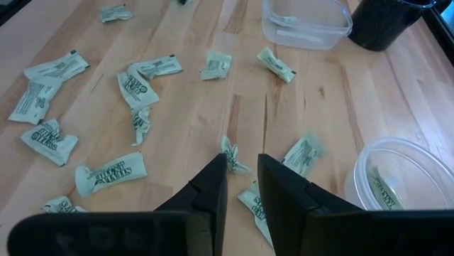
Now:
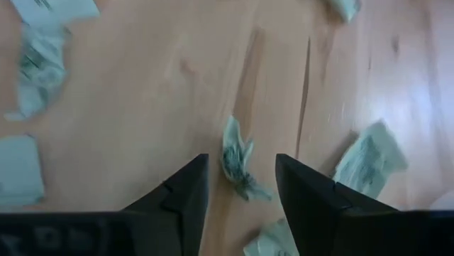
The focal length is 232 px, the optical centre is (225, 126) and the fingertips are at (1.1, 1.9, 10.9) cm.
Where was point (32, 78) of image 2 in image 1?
[139, 129]
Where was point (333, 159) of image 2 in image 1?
[284, 153]
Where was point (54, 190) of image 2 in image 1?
[150, 173]
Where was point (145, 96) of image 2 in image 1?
[184, 132]
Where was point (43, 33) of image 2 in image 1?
[141, 110]
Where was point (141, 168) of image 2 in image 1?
[185, 162]
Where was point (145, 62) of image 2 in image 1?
[182, 118]
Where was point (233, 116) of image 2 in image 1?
[226, 136]
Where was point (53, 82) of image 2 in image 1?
[146, 130]
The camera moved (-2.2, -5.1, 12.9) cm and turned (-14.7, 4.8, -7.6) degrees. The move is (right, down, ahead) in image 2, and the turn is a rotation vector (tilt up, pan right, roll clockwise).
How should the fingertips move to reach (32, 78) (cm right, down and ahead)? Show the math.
Match in image 1: (139, 129)
Lens distortion: small
Corrected for the turn = (139, 129) rotated by (14.7, -4.8, 7.6) degrees = (117, 54)
Disparity in x = 117 - 32 = 85 px
Pixels from centre = 117 - 225 = -108 px
Depth = (focal length * move right - pixels from centre * move ahead) / disparity = (232 * (-2.2) - (-108) * 12.9) / 85 = (-510.4 - (-1393.2)) / 85 = 882.8 / 85 = 10.4 cm
Right of the camera ≈ -8.8 cm
Down from the camera ≈ -2.2 cm
Offset = (right, down, depth) - fingertips = (-8.8, -2.2, 10.4) - (1.1, 1.9, 10.9) = (-9.9, -4.1, -0.5) cm
Between the fingers? no
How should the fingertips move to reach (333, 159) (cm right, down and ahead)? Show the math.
Match in image 1: (284, 153)
Lens distortion: small
Corrected for the turn = (284, 153) rotated by (14.7, -4.8, 7.6) degrees = (264, 100)
Disparity in x = 264 - 333 = -69 px
Pixels from centre = 264 - 225 = 39 px
Depth = (focal length * move right - pixels from centre * move ahead) / disparity = (232 * (-2.2) - 39 * 12.9) / (-69) = (-510.4 - 503.1) / (-69) = -1013.5 / (-69) = 14.7 cm
Right of the camera = (x - centre x) * depth / focal length = (333 - 225) * 14.7 / 232 = 6.8 cm
Down from the camera = (y - centre y) * depth / focal length = (159 - 126) * 14.7 / 232 = 2.1 cm
Offset = (right, down, depth) - fingertips = (6.8, 2.1, 14.7) - (1.1, 1.9, 10.9) = (5.7, 0.2, 3.8) cm
Between the fingers? no
